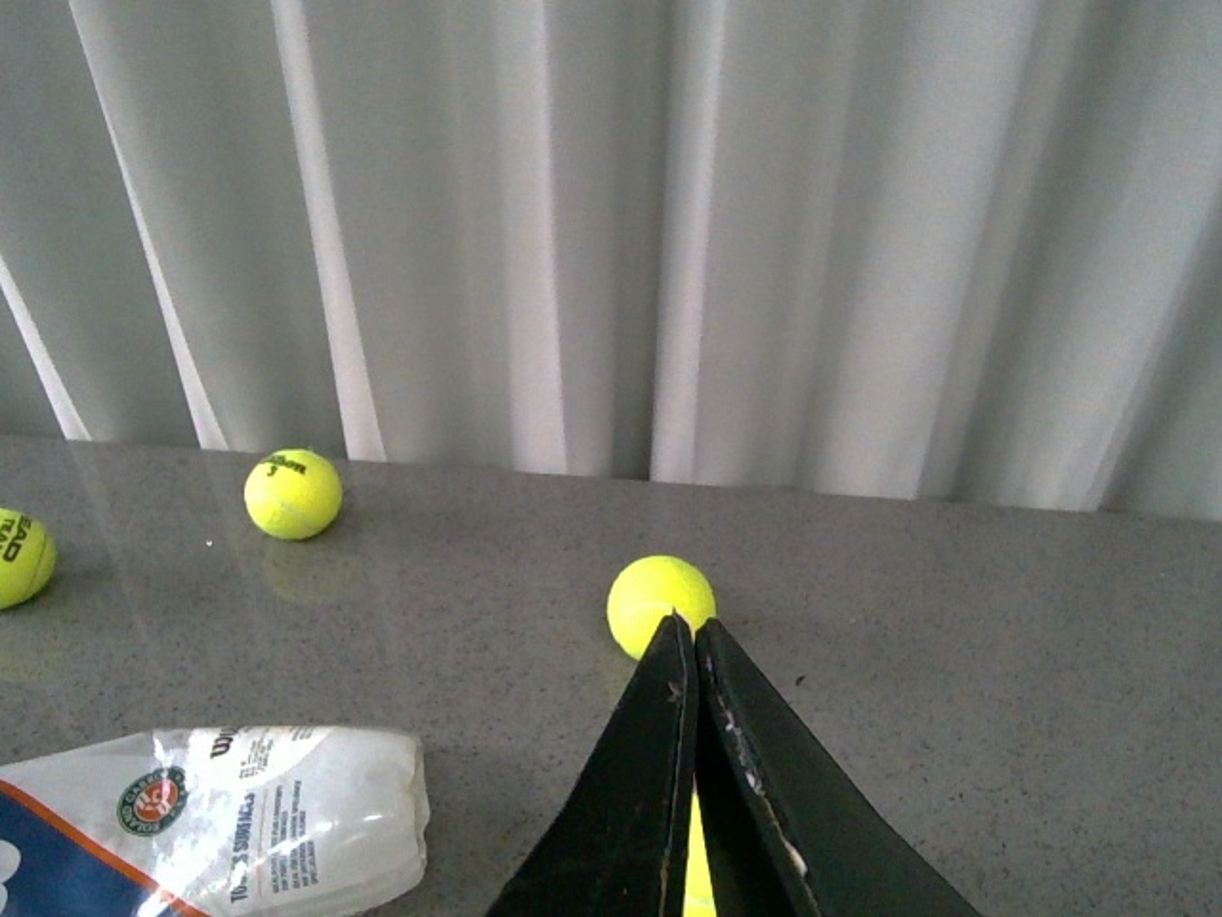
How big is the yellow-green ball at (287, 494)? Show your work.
Real size ~ 6.6 cm
Endpoints: (245, 494), (340, 494)
Size in the image = 340 - 245 = 95 px
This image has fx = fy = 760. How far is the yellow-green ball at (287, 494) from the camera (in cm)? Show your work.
Depth = focal length * real size / size in the image = 760 * 6.6 / 95 = 52.8 cm
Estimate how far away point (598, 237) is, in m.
0.57
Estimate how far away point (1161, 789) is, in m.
0.41
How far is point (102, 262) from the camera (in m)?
0.62
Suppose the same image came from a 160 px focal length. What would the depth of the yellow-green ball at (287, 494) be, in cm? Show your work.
Depth = focal length * real size / size in the image = 160 * 6.6 / 95 = 11.1 cm
